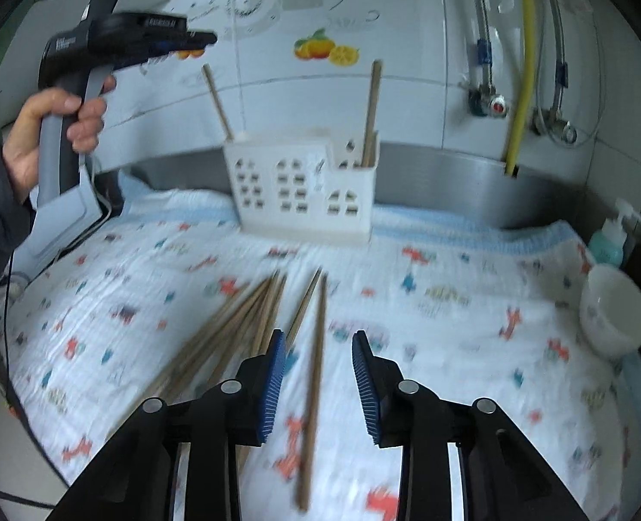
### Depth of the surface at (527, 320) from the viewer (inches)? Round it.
9

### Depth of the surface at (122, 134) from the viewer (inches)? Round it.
17

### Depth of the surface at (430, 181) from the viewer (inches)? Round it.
15

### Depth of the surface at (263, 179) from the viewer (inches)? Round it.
12

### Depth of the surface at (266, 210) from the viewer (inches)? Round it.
14

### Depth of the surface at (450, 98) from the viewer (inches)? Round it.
12

